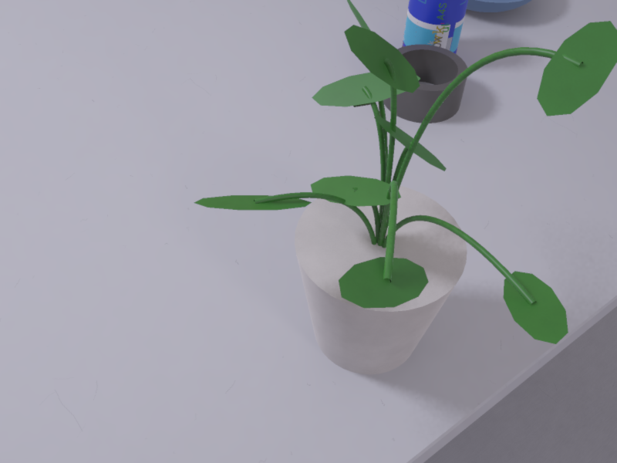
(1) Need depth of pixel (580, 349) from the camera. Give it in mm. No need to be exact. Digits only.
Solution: 1318
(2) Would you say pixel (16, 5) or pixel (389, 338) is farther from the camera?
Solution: pixel (16, 5)
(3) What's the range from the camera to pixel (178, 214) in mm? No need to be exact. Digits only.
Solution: 702
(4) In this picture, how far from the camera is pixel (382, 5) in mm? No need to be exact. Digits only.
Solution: 1011
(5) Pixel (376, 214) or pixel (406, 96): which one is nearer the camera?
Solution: pixel (376, 214)
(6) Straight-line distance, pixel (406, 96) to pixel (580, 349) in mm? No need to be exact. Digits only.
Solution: 774
